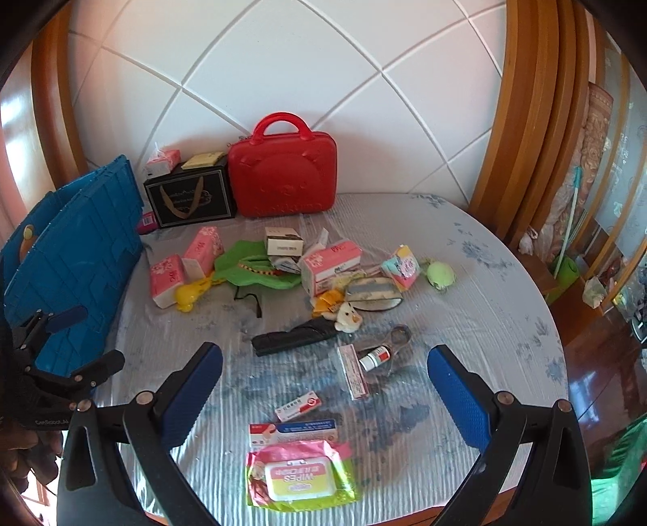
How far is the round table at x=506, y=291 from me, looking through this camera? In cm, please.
53.6 cm
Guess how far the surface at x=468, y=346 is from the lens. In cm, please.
43.6 cm
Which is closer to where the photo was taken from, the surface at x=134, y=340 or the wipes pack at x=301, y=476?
the wipes pack at x=301, y=476
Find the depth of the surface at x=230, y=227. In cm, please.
69.6 cm
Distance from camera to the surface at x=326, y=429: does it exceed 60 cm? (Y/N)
N
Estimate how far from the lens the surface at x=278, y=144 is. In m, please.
0.569 m
